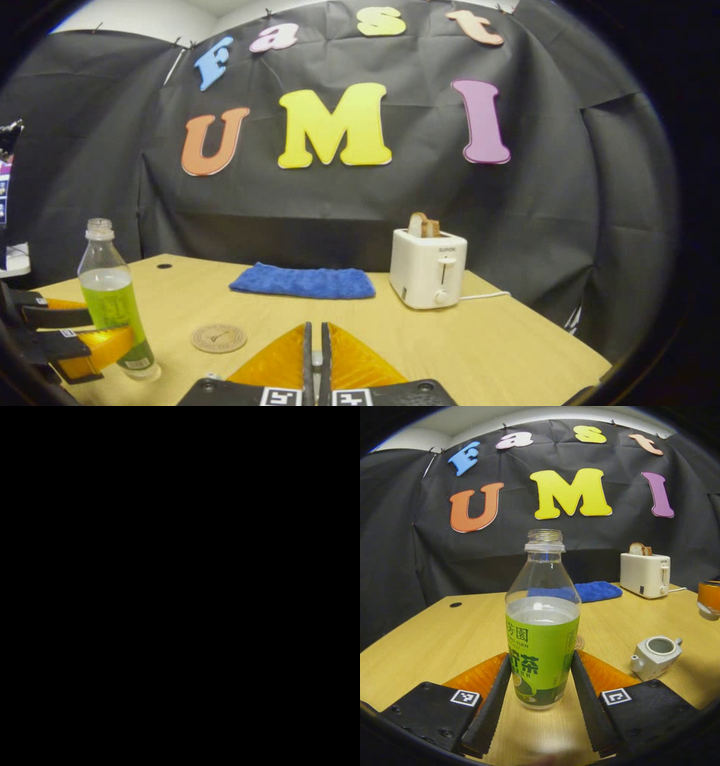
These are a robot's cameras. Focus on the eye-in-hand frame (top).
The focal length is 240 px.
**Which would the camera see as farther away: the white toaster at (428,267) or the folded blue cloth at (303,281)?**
The folded blue cloth.

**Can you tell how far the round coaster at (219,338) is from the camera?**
26.5 centimetres.

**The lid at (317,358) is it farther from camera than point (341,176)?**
No.

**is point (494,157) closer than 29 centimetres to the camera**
No.

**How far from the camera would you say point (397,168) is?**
68.4 centimetres.

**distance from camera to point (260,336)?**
30.5 centimetres.

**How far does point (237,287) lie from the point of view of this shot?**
48.4 centimetres.

